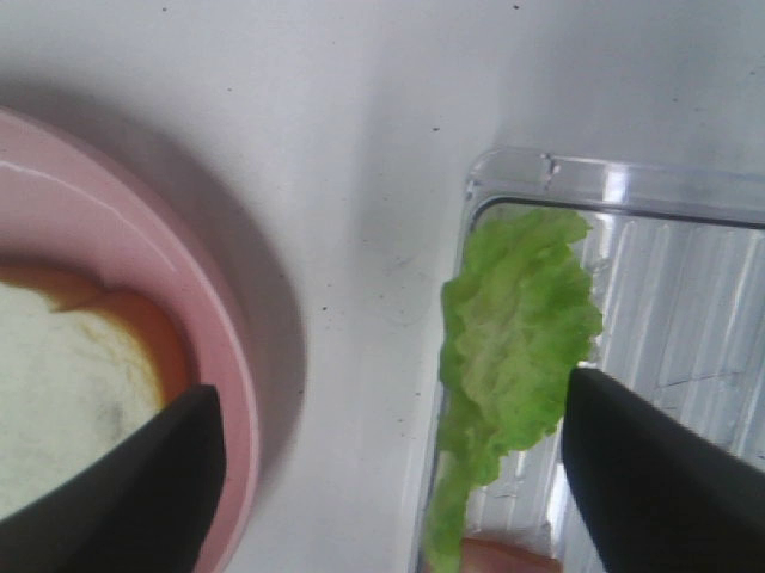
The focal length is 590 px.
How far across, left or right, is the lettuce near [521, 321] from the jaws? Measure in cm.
Something like 4.8 centimetres to the right.

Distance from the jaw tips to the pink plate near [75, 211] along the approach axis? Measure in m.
Roughly 0.098 metres ahead of the tips.

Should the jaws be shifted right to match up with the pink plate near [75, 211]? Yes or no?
no

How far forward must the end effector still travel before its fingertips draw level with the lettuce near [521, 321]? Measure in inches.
About 3.1 inches.

